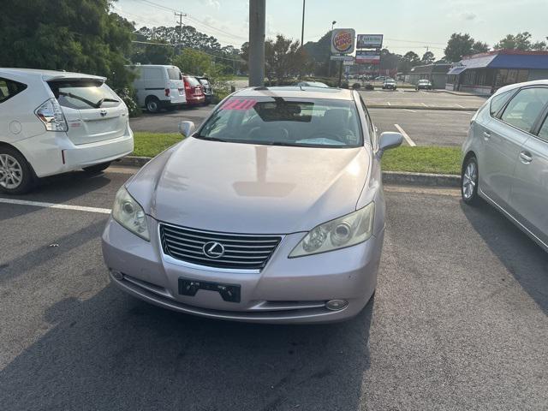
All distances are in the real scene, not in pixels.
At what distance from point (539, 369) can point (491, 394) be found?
0.46 meters

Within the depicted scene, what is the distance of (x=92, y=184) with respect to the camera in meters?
6.35

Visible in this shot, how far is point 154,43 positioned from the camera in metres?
52.1

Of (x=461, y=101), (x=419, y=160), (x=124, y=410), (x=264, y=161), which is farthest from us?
(x=461, y=101)

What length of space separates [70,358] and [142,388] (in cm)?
57

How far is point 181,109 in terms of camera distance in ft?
63.8

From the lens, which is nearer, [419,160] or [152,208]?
[152,208]

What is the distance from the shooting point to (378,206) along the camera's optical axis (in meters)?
2.80

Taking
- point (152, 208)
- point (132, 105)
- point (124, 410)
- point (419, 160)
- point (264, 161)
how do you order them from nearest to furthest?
point (124, 410) → point (152, 208) → point (264, 161) → point (419, 160) → point (132, 105)

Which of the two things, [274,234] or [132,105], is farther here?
[132,105]

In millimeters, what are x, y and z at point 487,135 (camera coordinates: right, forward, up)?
(2642, 5145, 863)

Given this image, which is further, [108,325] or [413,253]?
[413,253]

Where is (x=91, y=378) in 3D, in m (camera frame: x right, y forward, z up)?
(-1.05, 2.39, -0.99)

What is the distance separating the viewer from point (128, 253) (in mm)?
2570

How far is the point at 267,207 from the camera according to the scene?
252 cm

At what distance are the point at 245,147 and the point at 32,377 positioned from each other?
221cm

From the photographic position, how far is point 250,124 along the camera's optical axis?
4.02 m

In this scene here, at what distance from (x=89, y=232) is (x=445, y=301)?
11.8 feet

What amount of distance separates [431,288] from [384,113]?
17.1 meters

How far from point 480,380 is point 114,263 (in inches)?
92.6

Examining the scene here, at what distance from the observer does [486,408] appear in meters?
2.25

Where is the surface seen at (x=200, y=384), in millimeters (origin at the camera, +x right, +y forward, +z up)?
(-415, 2359, -1017)

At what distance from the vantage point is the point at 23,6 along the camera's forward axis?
1167cm
